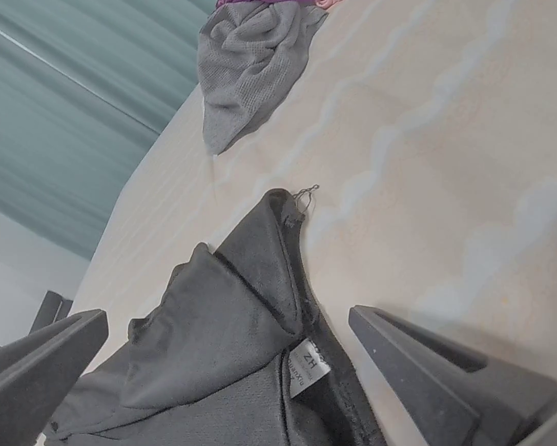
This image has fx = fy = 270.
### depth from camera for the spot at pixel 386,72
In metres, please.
about 0.167 metres

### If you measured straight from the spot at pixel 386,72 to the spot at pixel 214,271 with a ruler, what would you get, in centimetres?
about 18.6 centimetres

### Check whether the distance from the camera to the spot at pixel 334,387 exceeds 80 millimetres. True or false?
true

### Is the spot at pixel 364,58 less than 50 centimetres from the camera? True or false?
true

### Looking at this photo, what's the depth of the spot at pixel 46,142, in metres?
about 1.363 metres

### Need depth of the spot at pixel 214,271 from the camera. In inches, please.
about 7.2 inches

